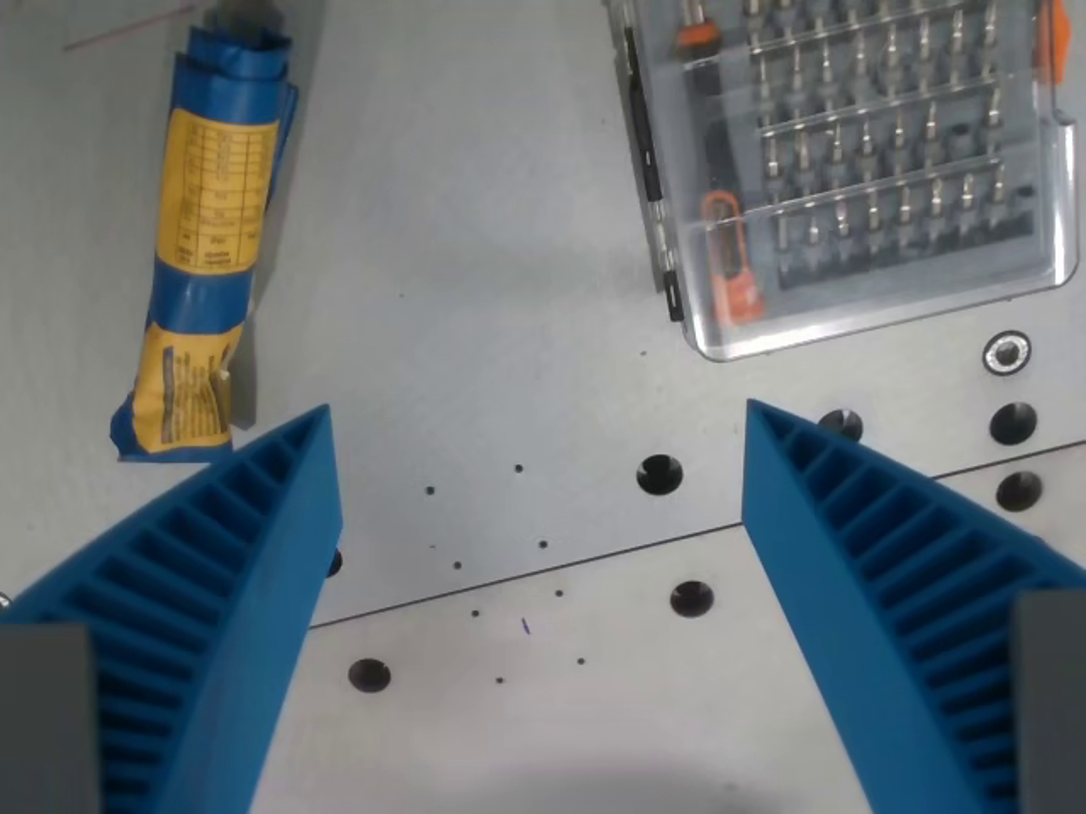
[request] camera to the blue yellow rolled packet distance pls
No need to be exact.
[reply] About 31 cm.
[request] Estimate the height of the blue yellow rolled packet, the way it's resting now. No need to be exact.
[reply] About 4 cm.
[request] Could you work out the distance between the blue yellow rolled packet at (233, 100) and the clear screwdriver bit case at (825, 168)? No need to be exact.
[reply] About 19 cm.
